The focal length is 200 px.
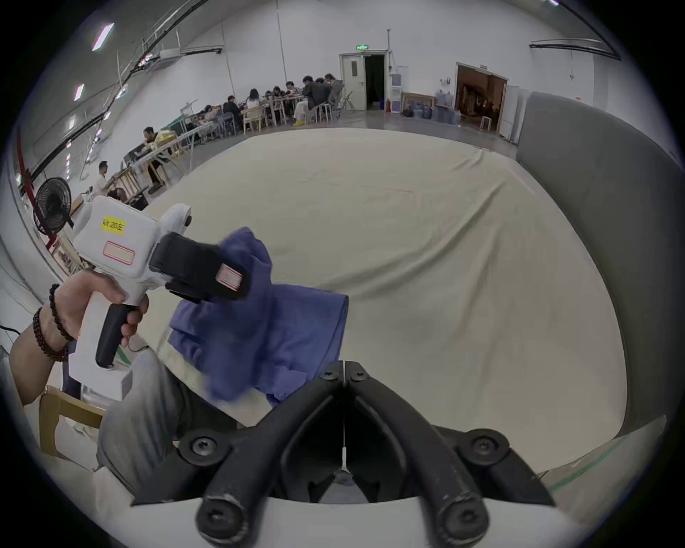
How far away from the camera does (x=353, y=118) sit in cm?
421.2

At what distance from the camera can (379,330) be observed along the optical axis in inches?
10.77

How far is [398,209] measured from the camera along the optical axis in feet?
1.500

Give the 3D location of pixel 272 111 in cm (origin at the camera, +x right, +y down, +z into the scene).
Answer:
(-180.2, -418.0, 391.4)

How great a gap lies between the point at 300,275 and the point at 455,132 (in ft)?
17.441

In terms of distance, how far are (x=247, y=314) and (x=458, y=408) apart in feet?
0.998

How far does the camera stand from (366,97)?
4.962 m

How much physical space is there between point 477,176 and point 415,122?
4913 millimetres

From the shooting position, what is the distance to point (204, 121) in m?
4.163

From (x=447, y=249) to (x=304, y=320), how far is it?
0.974 ft

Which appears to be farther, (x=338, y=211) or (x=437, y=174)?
(x=437, y=174)

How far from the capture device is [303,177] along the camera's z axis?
0.607m

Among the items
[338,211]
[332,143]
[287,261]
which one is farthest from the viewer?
[332,143]

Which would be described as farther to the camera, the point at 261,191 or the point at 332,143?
the point at 332,143

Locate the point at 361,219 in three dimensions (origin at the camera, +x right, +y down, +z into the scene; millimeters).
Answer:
(42, -120, 437)

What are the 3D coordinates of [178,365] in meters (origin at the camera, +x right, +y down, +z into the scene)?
(-0.275, 0.154, 0.245)

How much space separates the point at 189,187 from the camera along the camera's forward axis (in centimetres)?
74.5

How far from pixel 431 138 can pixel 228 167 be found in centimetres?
111.7

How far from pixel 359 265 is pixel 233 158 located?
1075 mm

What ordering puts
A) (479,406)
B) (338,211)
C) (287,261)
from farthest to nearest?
(338,211) → (287,261) → (479,406)

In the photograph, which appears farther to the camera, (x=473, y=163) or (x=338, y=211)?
(x=473, y=163)

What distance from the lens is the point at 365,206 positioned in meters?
0.471

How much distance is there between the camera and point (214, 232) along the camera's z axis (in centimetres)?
45.9
